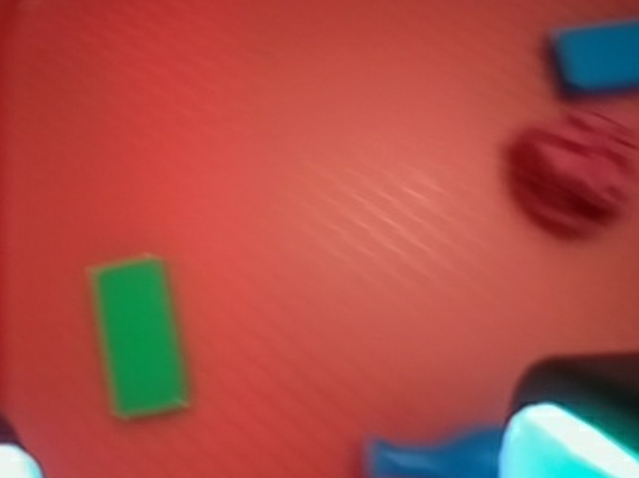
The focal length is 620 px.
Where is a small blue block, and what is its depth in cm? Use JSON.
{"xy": [623, 56], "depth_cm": 31.3}
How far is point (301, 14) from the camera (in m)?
0.34
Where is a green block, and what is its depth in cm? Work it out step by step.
Location: (142, 355)
Edge pixels: (123, 262), (153, 412)
Apparent span = √((153 - 123)² + (412 - 262)²) = 153 px
True span ≈ 7.3 cm
Depth = focal length × true span / apparent span = 620 × 7.3 / 153 = 29.6 cm
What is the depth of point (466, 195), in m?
0.31
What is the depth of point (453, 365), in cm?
29.1
